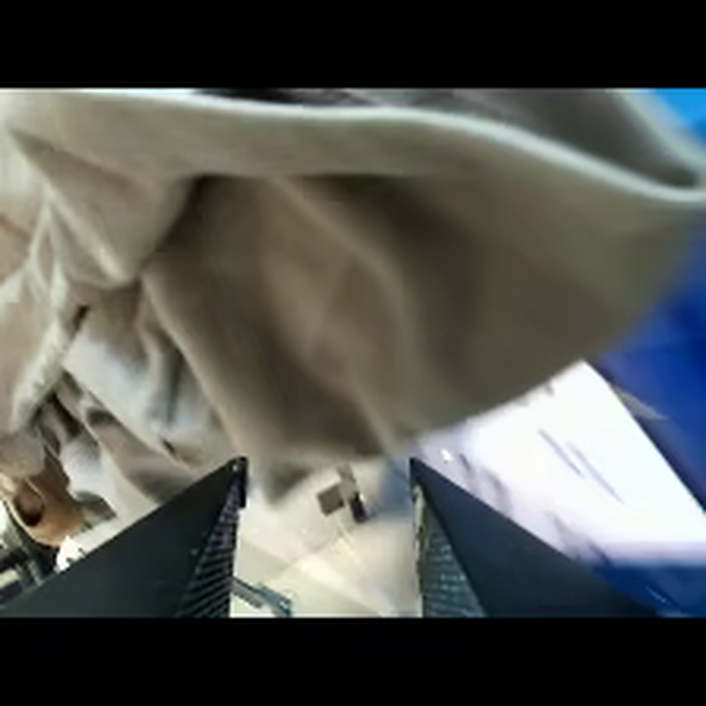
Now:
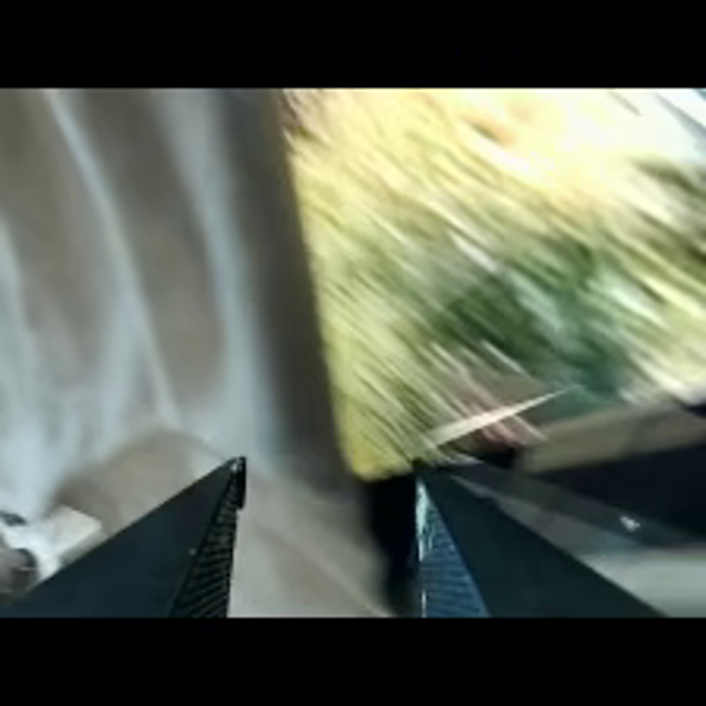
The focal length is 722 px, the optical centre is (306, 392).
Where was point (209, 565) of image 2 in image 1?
on the gripper
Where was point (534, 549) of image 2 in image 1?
on the gripper
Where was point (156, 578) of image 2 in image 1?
on the gripper
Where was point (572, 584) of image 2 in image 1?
on the gripper
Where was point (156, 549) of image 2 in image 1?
on the gripper
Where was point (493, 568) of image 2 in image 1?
on the gripper
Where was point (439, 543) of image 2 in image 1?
on the gripper
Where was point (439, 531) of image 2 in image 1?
on the gripper
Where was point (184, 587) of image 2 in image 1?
on the gripper
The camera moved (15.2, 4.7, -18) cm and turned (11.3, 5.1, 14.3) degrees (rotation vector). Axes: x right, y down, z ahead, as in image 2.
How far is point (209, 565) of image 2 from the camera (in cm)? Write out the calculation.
In image 1: it moves with the camera, so can't triangulate
Depth by eye ≈ 13.2 cm
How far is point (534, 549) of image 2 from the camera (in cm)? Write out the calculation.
In image 1: it moves with the camera, so can't triangulate
Depth by eye ≈ 12.1 cm
